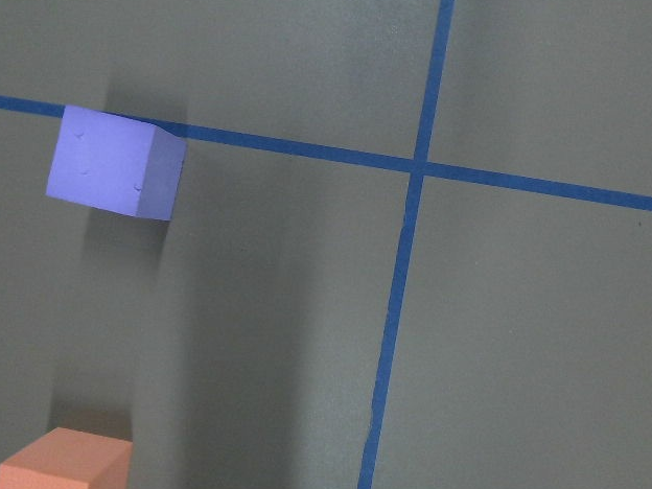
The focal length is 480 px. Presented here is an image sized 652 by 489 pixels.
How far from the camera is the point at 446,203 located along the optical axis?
353 mm

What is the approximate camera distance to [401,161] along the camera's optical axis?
1.163 feet

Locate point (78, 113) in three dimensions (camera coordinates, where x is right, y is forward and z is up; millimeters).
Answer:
(-157, 305, 83)

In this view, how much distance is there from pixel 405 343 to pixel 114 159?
9.29 inches

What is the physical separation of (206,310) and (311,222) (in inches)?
4.07

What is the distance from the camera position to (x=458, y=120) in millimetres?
353

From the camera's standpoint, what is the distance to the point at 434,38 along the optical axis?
35.3cm

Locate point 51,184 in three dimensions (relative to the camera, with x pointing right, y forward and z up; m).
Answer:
(-0.175, 0.306, 0.038)

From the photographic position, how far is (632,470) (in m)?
0.349

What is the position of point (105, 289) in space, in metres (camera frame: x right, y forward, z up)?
(-0.167, 0.365, -0.034)

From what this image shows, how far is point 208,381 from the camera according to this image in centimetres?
36.2

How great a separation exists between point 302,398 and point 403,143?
0.203 meters

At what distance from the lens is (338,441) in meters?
0.358

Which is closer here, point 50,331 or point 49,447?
point 49,447

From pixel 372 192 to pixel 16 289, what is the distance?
0.281m

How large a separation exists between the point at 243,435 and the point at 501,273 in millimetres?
225

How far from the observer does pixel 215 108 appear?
0.360 metres

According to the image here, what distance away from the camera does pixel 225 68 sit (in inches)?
14.16

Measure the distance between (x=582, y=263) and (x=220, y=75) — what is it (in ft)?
0.983

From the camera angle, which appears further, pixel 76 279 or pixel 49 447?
pixel 76 279
